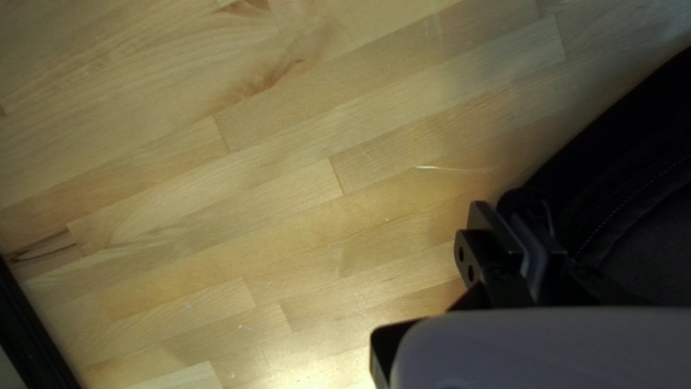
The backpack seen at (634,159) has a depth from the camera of 22.5 centimetres.
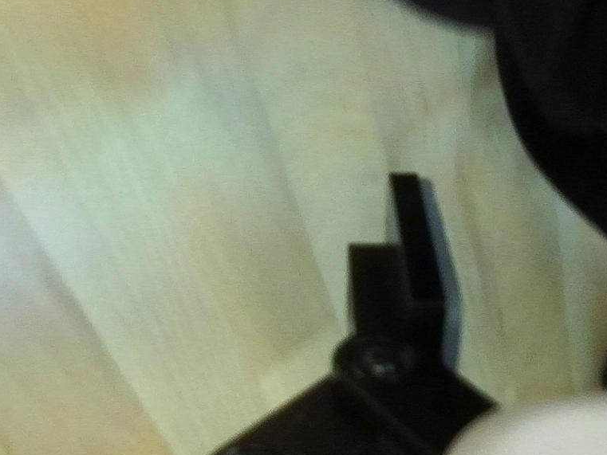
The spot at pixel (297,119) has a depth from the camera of 19.6 centimetres.
